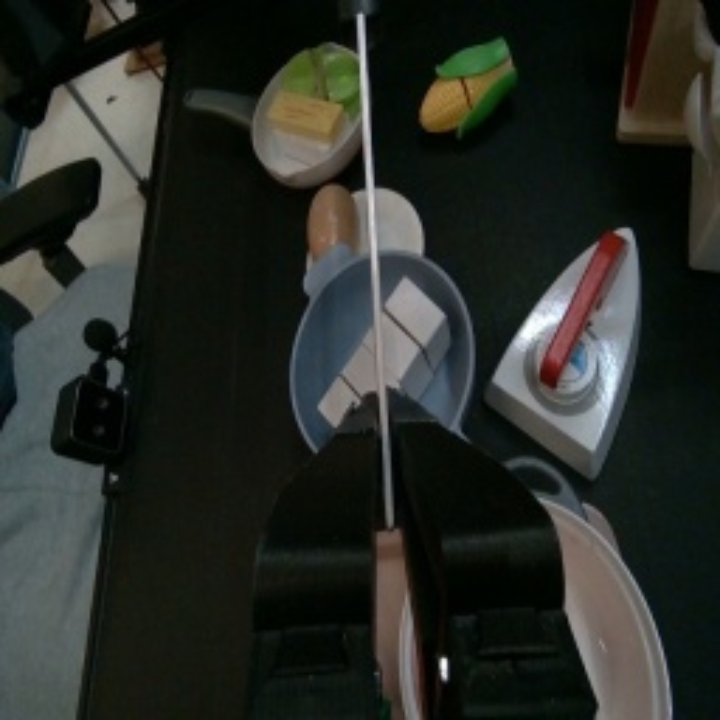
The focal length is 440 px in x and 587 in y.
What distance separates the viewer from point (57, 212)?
0.58 m

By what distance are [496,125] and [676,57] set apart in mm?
134

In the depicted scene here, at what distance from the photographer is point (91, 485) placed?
47.0 centimetres

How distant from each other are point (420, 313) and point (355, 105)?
22.2cm

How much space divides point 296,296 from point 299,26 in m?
0.29

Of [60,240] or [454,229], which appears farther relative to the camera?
[60,240]

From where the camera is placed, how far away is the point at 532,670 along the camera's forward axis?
0.07 metres

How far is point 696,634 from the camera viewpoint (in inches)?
9.41

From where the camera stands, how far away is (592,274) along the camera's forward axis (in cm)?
26.3

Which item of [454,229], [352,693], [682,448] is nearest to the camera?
[352,693]

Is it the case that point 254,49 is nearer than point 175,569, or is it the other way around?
point 175,569

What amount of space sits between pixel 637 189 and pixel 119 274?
625 mm

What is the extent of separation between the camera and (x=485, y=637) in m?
0.07

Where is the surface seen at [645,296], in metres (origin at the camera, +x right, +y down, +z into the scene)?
(0.199, -0.032, 0.308)

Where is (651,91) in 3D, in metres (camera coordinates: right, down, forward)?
(0.214, -0.148, 0.324)

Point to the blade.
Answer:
(375,282)

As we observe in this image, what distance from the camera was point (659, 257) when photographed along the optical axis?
0.31 m

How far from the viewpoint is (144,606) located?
34.6 cm
